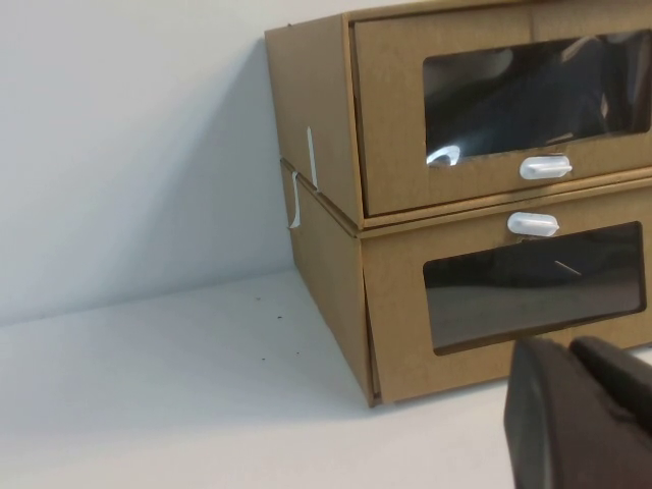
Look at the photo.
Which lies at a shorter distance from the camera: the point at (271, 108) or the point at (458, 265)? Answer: The point at (458, 265)
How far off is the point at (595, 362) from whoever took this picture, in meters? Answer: Approximately 0.103 m
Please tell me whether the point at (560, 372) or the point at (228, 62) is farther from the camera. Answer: The point at (228, 62)
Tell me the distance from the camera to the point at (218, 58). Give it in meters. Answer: Approximately 0.690 m
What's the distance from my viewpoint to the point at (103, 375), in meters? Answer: Approximately 0.580 m
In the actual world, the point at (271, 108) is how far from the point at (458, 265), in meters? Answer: Approximately 0.357 m
